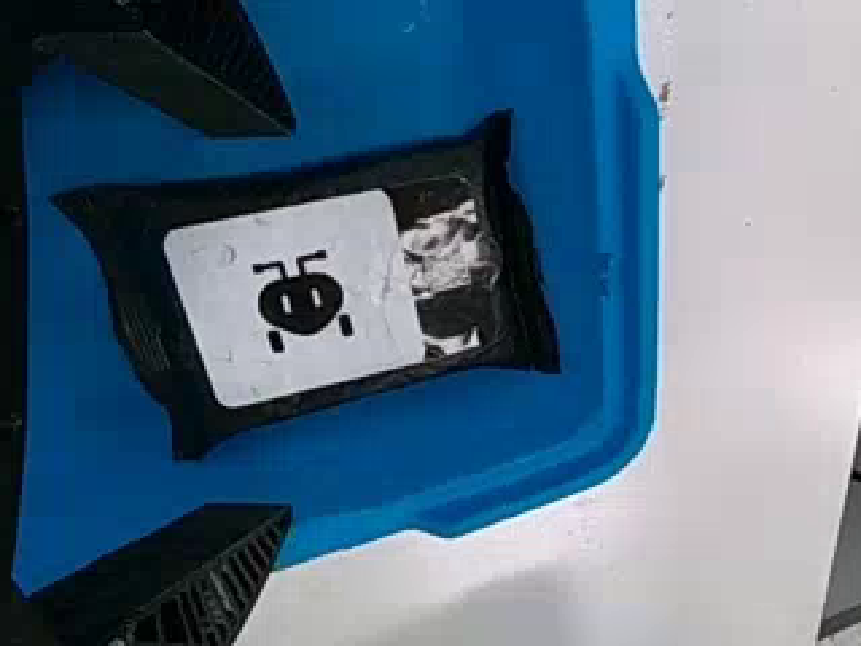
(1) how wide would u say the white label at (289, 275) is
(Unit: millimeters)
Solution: About 69mm.
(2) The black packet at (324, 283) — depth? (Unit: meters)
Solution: 0.188m, roughly.
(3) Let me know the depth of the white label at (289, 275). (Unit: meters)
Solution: About 0.184m from the camera.
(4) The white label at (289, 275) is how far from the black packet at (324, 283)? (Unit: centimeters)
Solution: Just about 1.1cm.
